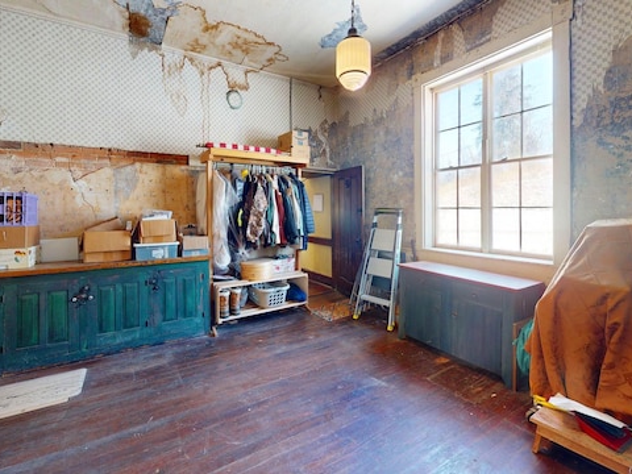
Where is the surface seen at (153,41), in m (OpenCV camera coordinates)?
(-1.82, -2.19, 3.61)

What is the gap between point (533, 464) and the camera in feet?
5.65

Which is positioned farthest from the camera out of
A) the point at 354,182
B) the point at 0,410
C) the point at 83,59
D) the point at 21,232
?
the point at 354,182

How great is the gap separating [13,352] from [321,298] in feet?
11.3

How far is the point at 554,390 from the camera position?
192 cm

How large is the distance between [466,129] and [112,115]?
149 inches

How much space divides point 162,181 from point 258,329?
6.69 ft

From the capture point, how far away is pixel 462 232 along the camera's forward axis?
11.6 ft

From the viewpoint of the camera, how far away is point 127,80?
11.6 feet

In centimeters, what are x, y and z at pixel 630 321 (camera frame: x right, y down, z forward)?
(158, 43, 167)

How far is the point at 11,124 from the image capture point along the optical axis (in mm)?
3028

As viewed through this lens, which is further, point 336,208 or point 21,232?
point 336,208

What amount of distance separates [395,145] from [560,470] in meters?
3.36

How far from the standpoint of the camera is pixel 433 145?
379 centimetres

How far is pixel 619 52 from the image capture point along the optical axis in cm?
232

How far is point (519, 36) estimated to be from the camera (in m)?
2.85

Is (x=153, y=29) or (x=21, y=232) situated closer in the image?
(x=21, y=232)

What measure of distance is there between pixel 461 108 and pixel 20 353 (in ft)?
15.5

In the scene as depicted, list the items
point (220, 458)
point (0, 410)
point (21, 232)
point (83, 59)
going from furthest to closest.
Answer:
point (83, 59), point (21, 232), point (0, 410), point (220, 458)

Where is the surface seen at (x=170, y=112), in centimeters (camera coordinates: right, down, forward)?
(-171, -146, 379)

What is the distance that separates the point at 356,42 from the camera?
2.28 metres

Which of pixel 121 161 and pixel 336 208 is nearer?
pixel 121 161

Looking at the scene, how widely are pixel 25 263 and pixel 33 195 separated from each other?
649 millimetres
